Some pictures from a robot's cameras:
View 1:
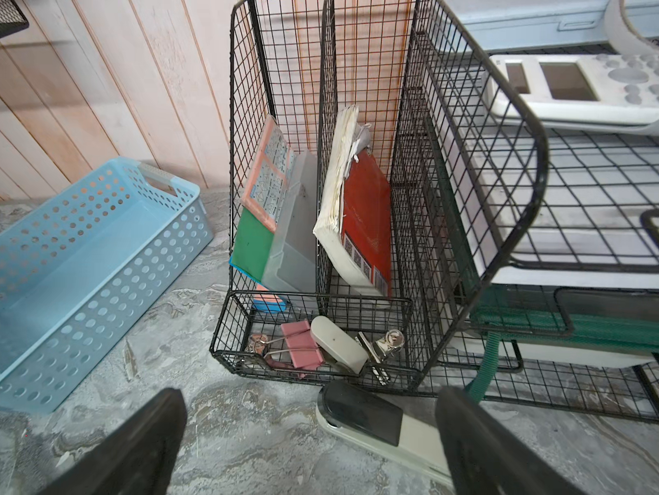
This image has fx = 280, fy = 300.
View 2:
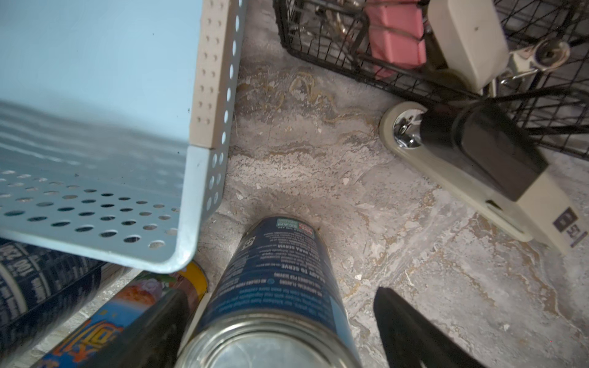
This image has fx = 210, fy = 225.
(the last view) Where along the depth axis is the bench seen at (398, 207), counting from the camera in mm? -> 179
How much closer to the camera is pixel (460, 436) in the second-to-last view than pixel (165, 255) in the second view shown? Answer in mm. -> 28
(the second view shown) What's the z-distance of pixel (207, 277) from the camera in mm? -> 202
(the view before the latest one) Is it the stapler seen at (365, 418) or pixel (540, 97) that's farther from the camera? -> stapler seen at (365, 418)
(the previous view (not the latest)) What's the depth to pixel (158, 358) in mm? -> 326
